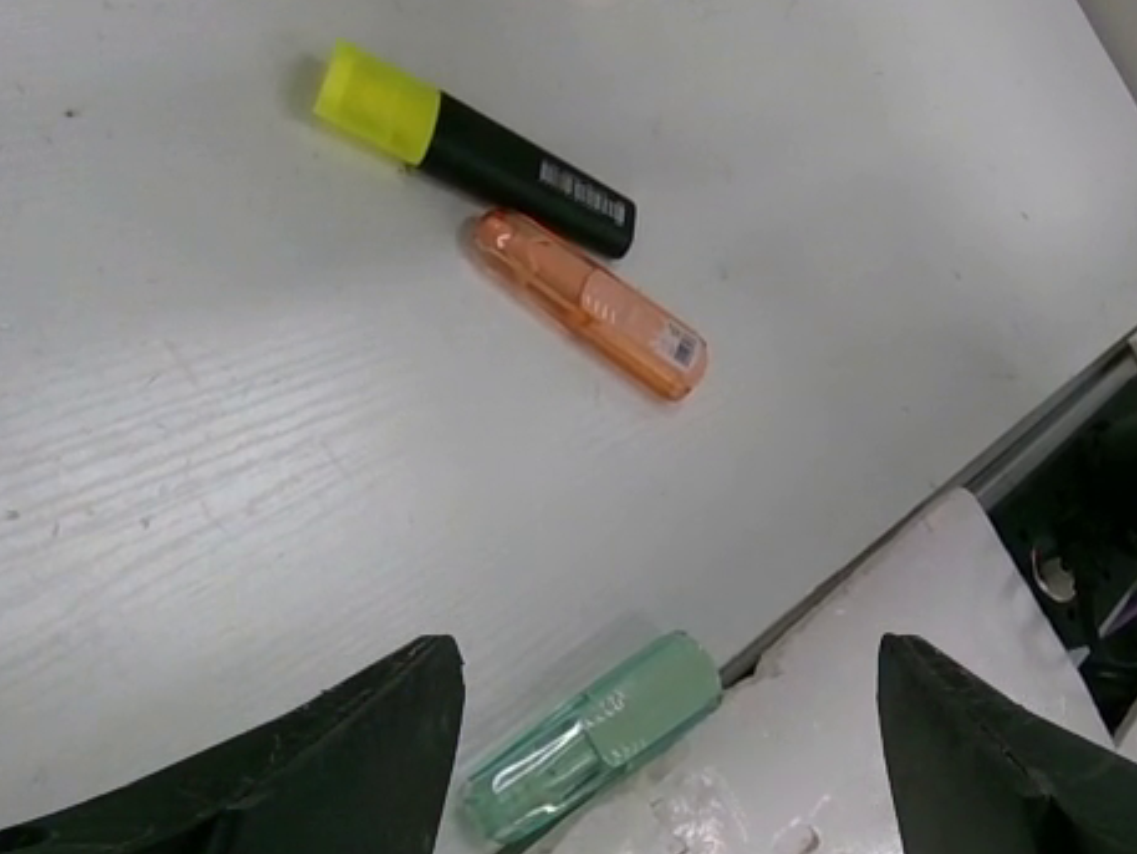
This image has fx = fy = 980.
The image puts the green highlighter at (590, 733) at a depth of 26 cm.
